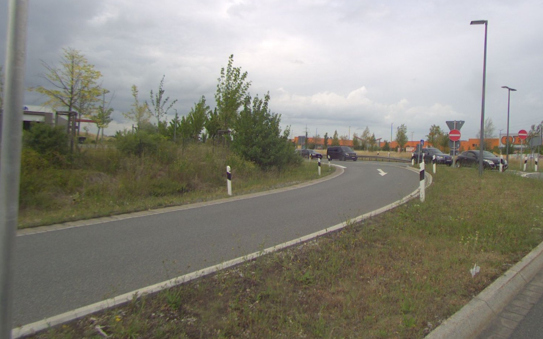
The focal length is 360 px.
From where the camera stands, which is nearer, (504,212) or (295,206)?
(504,212)

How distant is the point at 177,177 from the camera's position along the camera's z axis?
15.8 m

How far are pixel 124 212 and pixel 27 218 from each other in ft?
6.96

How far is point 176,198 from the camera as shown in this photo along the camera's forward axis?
1187 cm

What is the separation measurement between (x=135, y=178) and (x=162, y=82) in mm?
19640

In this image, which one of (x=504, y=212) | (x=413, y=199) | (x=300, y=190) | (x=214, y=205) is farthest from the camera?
(x=300, y=190)

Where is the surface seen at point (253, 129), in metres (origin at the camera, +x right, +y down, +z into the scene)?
(-1.09, -2.40, 22.58)

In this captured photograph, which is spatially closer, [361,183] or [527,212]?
[527,212]

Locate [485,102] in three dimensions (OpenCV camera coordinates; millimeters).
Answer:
(9738, -2941, 15736)

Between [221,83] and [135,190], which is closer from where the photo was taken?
[135,190]

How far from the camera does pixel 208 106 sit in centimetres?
4057

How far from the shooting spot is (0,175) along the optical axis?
11.2 metres

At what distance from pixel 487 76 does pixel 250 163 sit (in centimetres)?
1269

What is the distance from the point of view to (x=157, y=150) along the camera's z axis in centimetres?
1714

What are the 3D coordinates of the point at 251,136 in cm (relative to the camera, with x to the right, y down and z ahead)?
(-130, -206, 2353)

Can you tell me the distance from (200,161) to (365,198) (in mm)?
10120

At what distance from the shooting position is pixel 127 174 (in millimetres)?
14510

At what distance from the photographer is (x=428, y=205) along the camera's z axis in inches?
328

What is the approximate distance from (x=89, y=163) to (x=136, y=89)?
40.9 feet

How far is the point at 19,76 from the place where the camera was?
5.75 ft

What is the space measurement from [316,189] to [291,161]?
11.4 metres

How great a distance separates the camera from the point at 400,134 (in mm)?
69863

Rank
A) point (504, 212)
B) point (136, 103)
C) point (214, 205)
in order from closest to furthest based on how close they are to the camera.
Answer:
point (504, 212), point (214, 205), point (136, 103)
